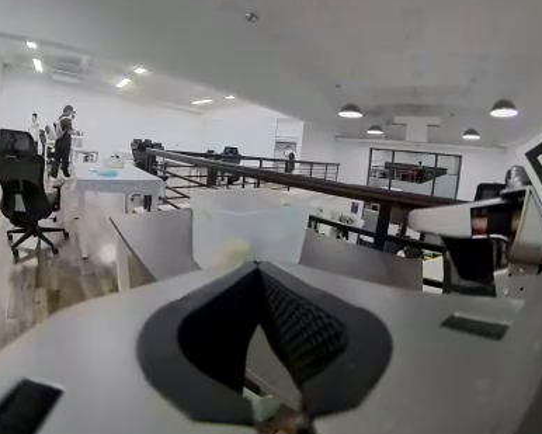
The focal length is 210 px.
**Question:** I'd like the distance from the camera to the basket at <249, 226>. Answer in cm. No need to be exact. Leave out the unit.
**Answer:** 55

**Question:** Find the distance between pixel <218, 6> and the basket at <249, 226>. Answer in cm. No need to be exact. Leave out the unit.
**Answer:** 347

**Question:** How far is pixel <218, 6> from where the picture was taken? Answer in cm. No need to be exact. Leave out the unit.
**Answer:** 203

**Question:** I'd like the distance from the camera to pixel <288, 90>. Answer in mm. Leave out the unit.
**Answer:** 3906

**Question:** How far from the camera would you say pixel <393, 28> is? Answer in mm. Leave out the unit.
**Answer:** 2357

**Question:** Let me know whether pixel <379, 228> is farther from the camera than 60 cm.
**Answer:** Yes.

